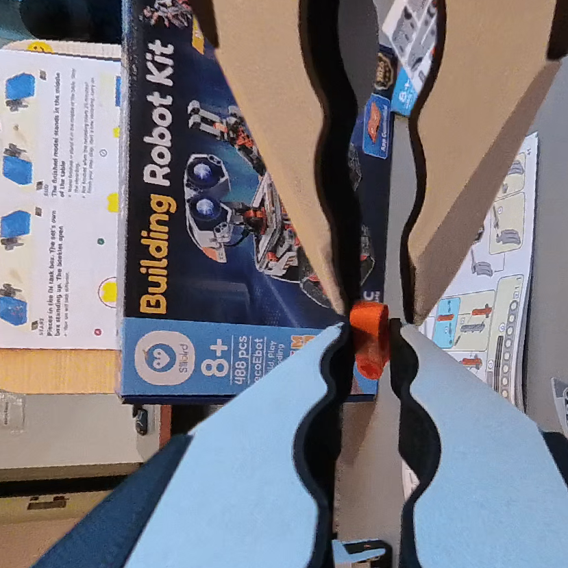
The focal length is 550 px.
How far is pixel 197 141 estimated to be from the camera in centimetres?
46.6

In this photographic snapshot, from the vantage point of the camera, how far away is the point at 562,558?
2.47 inches

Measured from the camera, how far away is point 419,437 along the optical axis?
95 millimetres

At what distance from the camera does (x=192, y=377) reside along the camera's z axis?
17.78 inches

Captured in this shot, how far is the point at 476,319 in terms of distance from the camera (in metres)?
0.37

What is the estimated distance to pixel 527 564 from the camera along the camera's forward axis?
0.06 metres
